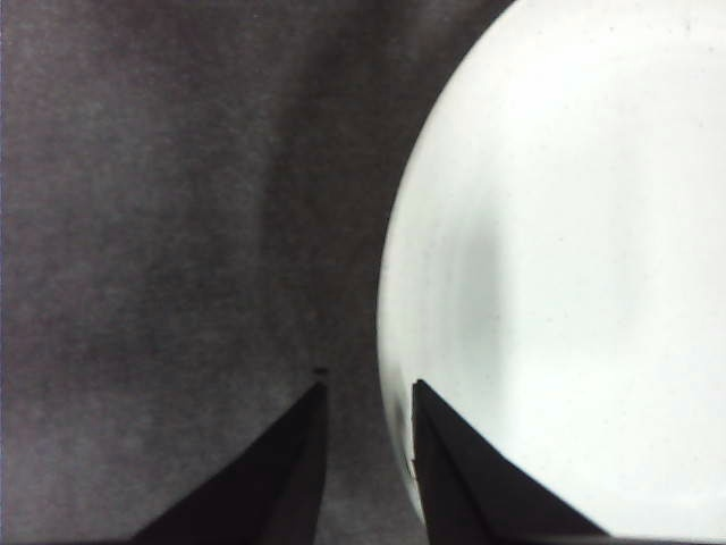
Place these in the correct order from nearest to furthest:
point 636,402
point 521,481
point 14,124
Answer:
point 521,481 < point 14,124 < point 636,402

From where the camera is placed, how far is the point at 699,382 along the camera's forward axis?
0.156 m

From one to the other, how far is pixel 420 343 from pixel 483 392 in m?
0.024

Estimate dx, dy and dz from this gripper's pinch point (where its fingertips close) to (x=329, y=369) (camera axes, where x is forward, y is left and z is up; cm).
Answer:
(1.7, 1.2, 0.3)

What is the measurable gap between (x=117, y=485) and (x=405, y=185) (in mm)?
106

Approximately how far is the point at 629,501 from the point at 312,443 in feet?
0.355

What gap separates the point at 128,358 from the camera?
13.2cm

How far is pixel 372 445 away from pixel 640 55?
0.136 m

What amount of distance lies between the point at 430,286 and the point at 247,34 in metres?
0.083

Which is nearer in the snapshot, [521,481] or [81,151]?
[521,481]

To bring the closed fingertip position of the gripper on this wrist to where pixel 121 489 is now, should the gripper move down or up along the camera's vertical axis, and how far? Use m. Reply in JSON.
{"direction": "down", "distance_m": 0.026}

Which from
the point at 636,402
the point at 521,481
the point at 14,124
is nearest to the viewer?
the point at 521,481

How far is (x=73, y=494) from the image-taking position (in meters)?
0.131

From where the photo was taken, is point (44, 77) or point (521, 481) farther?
point (44, 77)

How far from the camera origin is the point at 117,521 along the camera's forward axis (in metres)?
0.132

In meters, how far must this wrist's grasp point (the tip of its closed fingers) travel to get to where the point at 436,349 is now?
0.026

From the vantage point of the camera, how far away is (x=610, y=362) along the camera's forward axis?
15.3 cm

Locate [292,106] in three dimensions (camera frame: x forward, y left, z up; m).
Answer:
(0.138, 0.021, 0.045)

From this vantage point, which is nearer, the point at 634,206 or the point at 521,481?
the point at 521,481

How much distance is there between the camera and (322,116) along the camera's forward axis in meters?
0.139

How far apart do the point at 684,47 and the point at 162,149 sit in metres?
0.151

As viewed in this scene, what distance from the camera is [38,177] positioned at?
0.129m

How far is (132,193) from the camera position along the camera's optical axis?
0.132m

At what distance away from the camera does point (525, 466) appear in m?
0.147

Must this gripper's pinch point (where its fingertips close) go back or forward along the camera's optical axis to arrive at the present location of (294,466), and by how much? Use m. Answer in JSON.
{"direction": "back", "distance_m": 0.036}

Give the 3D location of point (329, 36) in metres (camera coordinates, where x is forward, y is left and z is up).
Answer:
(0.140, 0.011, 0.064)

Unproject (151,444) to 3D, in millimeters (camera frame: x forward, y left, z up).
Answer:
(133, 57, -44)
